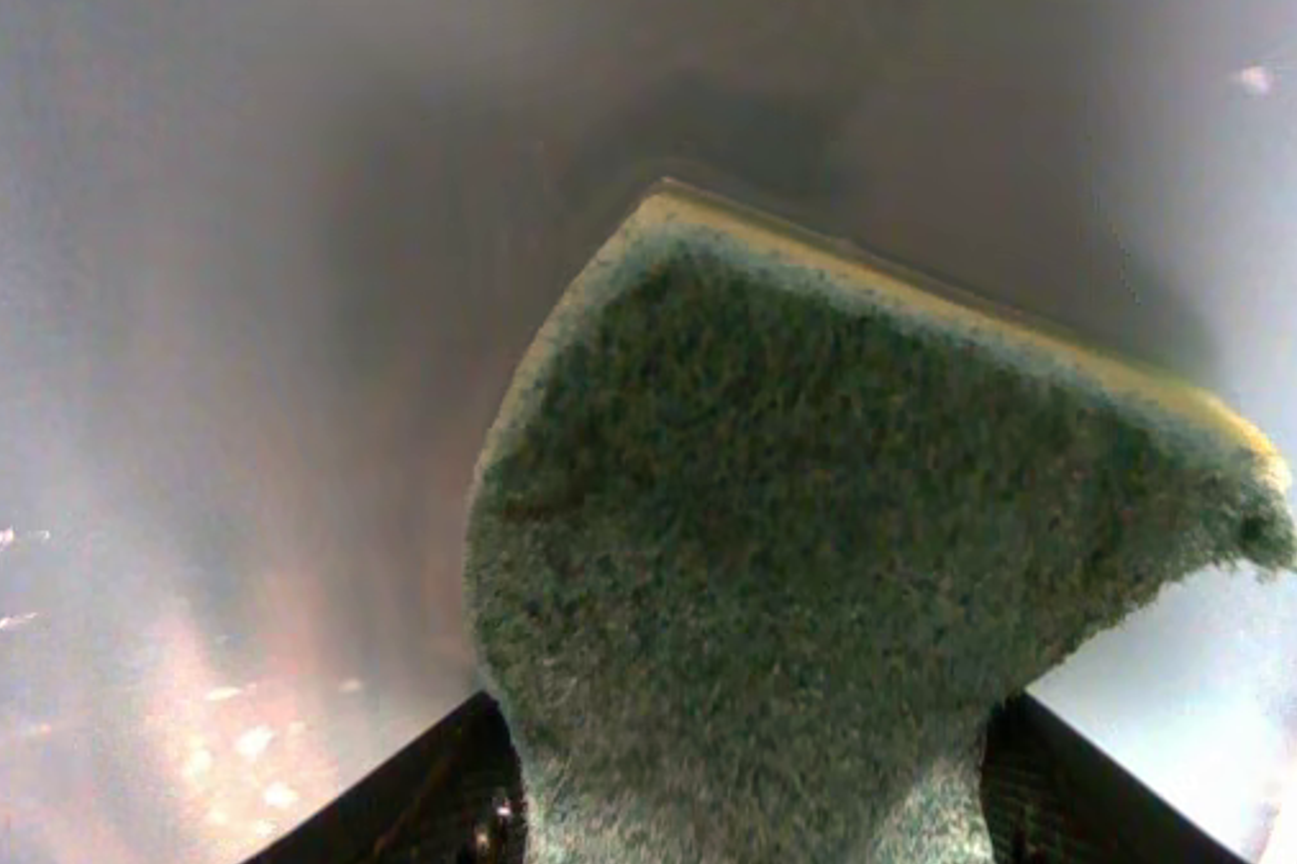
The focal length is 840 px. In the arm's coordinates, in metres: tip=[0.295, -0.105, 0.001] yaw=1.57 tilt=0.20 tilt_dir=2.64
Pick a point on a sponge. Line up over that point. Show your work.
Sponge: at (824, 542)
Where the gripper would land: (746, 734)
Gap right in the image ≈ 0.007 m
Gap up in the image ≈ 0.028 m
Image right, in the arm's axes = (cos(yaw), sin(yaw)) = (cos(1.57), sin(1.57)) = (0.001, 1.000)
Image up, in the arm's axes = (-sin(yaw), cos(yaw)) = (-1.000, 0.001)
Move = gap right × image right + gap up × image up = 0.007 × (0.001, 1.000) + 0.028 × (-1.000, 0.001) = (-0.028, 0.007) m
New position = tip + move = (0.295, -0.105) + (-0.028, 0.007) = (0.267, -0.098) m
Length of the move = √((-0.028)² + 0.007²) = 0.029 m
Lined up already (within 0.02 m)? 0.029 ≥ 0.02, so no
